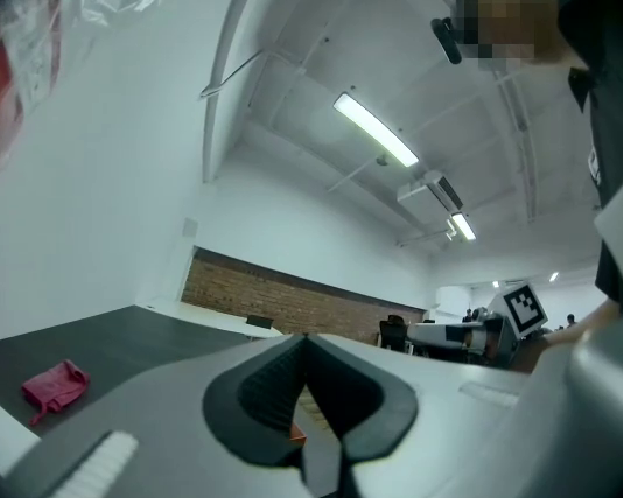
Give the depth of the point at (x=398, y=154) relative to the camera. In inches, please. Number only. 67.1
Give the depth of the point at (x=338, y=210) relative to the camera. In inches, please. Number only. 112.1
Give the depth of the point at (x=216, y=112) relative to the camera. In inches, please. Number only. 36.6
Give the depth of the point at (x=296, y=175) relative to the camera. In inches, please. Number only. 100.2
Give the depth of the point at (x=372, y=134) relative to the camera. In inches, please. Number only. 61.3
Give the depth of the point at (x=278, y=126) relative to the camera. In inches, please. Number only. 79.8
